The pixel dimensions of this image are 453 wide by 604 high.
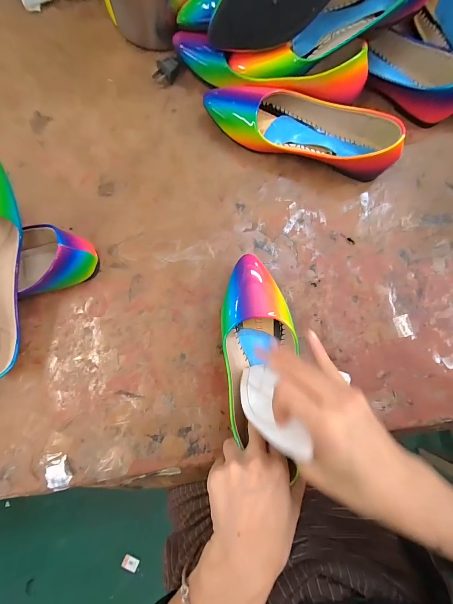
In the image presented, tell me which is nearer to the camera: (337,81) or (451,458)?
(337,81)

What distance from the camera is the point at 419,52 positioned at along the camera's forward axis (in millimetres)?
370

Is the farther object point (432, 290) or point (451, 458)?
point (451, 458)

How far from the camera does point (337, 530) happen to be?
30.1 centimetres

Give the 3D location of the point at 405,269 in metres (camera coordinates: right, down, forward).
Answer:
(0.237, -0.042, 0.360)

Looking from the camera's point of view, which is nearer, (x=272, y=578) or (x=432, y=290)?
(x=272, y=578)

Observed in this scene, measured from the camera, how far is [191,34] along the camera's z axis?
1.163 ft

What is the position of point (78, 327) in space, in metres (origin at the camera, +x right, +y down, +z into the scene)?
(-0.187, 0.032, 0.342)

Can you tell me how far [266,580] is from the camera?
208 millimetres

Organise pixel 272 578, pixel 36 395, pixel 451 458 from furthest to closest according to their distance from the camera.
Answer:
pixel 451 458 > pixel 36 395 > pixel 272 578

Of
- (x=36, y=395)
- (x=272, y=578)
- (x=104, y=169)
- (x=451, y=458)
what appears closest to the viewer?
(x=272, y=578)

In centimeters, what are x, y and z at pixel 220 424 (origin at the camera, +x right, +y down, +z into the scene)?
(-0.7, 14.8, 32.9)

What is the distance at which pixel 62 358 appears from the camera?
33.7 centimetres

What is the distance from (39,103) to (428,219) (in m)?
0.560

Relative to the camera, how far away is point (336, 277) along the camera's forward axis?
0.357 metres

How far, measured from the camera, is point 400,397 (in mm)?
339

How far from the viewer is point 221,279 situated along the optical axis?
0.348m

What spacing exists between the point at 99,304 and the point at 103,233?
0.093 metres

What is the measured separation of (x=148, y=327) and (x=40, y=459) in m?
0.194

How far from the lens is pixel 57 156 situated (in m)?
0.363

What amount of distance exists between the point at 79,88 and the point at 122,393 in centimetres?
42.4

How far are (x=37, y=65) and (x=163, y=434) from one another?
53.4 cm

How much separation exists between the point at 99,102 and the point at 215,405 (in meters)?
0.441
